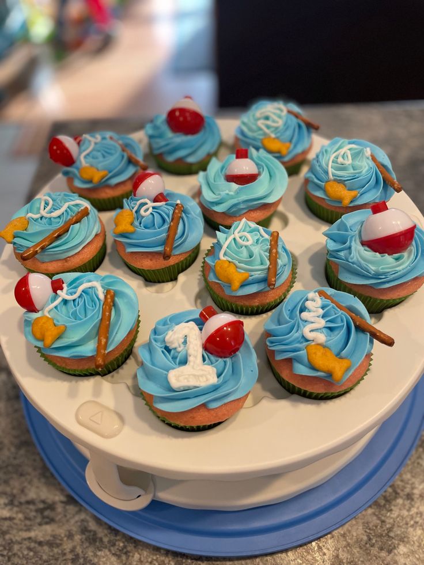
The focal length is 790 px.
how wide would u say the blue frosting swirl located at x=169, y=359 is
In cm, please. I'd estimate 6.8 cm.
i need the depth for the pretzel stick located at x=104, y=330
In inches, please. Depth: 19.0 in.
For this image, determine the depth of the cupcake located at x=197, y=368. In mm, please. Close to 463 mm.
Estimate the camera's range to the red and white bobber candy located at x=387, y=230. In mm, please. Roughly 496 mm.
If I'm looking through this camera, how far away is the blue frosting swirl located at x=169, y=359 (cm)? Estimated at 47.2 cm.
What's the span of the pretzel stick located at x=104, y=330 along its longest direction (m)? Best guess, 0.050 m.
